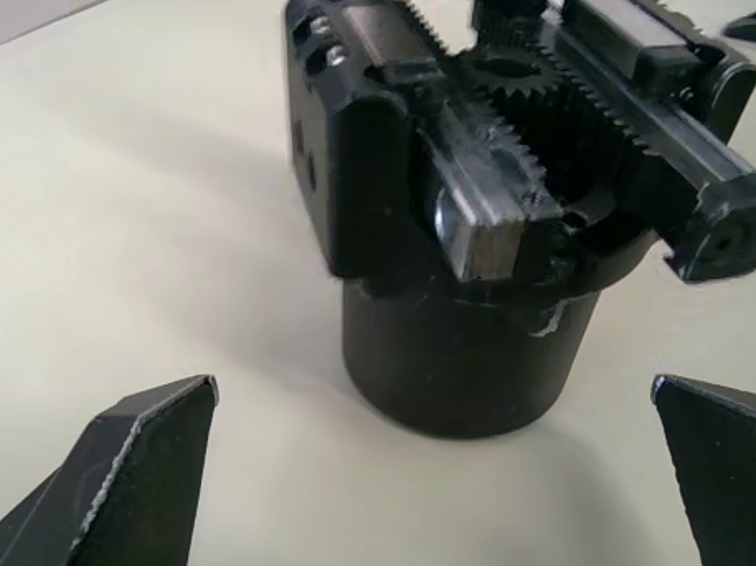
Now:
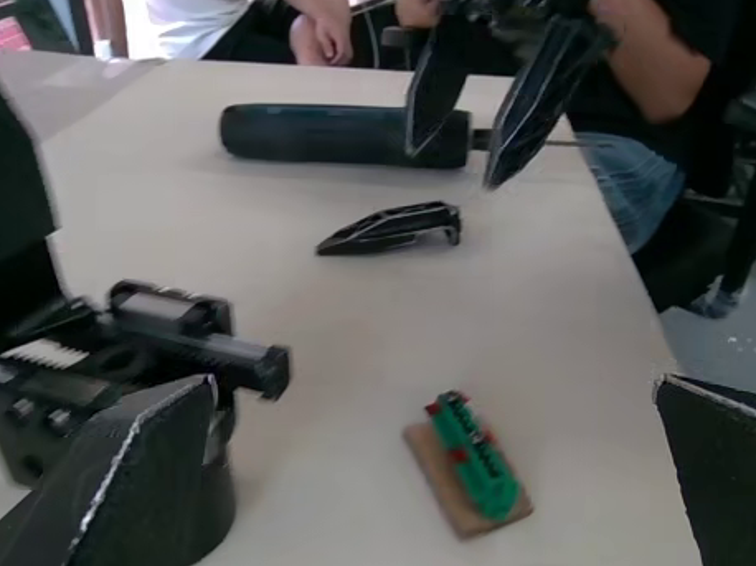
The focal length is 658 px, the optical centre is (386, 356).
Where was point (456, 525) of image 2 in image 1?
out of view
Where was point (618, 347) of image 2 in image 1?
out of view
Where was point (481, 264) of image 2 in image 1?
out of view
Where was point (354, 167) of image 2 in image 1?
out of view
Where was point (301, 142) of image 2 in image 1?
out of view
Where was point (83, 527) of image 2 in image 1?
on the gripper
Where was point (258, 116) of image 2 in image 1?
out of view
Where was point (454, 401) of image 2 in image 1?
out of view
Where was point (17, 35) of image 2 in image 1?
out of view
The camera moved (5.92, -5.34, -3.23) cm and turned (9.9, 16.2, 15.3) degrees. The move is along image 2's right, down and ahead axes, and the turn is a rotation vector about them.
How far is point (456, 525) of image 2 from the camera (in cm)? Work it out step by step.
Match in image 1: out of view, so can't triangulate
Estimated depth: about 20.1 cm
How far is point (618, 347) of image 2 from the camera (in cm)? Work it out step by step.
Match in image 1: out of view, so can't triangulate
Estimated depth: about 28.0 cm
